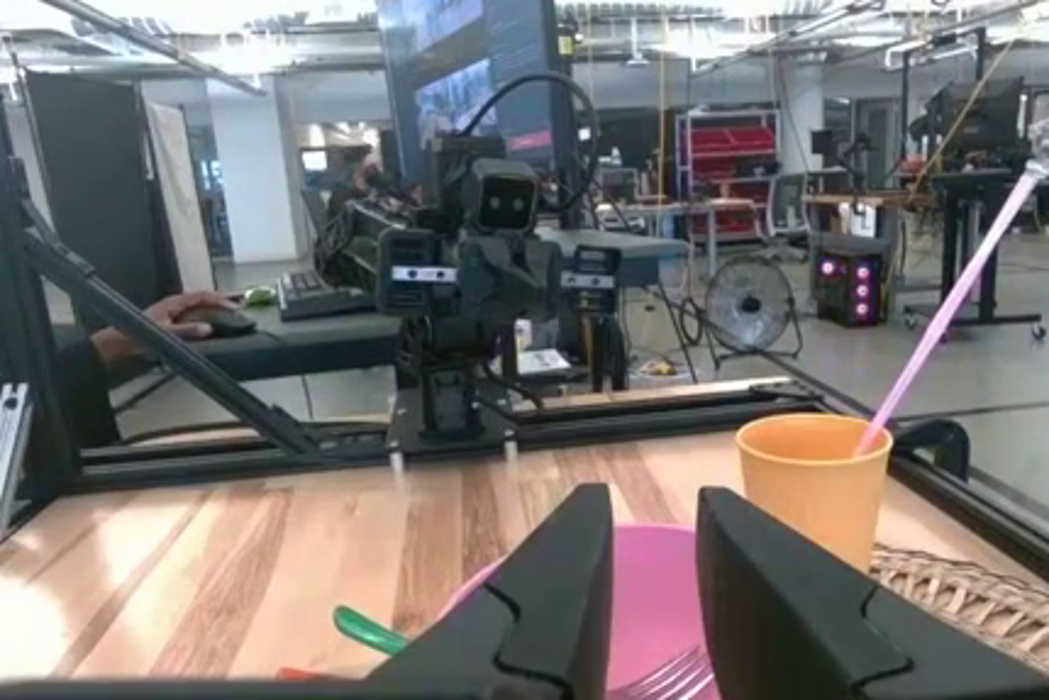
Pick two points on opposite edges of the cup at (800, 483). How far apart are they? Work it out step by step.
Actual size: about 7.0 cm
Endpoints: (743, 472), (879, 498)
Apparent size = sqrt((879 - 743)^2 + (498 - 472)^2) = 138 px
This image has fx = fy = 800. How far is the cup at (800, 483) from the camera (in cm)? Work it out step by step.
Distance = focal length * actual size / apparent size = 800 * 7.0 / 138 = 40.6 cm
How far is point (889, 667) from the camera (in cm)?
6.1
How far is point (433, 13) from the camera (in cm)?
126.3
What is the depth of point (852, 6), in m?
5.063
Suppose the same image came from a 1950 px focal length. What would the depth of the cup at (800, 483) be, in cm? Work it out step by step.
Distance = focal length * actual size / apparent size = 1950 * 7.0 / 138 = 98.9 cm
